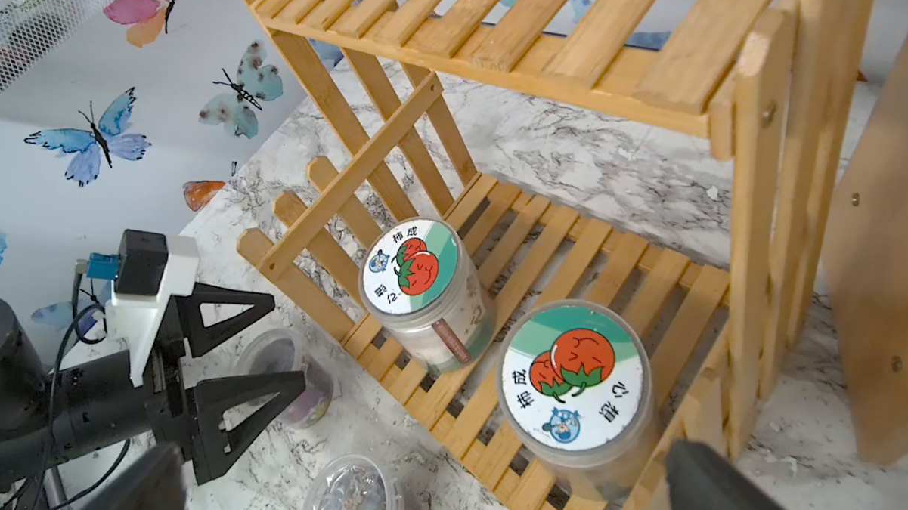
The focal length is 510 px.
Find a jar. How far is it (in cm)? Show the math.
Location: (427, 300)
Opposite edges: (380, 238), (485, 349)
Apparent size = sqrt((485 - 380)**2 + (349 - 238)**2) = 153 px
Physical size ~ 11.4 cm
Depth = focal length * physical size / apparent size = 510 * 11.4 / 153 = 38.0 cm
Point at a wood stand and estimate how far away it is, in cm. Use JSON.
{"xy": [750, 80], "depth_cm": 12.2}
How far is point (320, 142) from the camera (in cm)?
71.0
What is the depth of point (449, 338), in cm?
37.2
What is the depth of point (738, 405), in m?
0.257
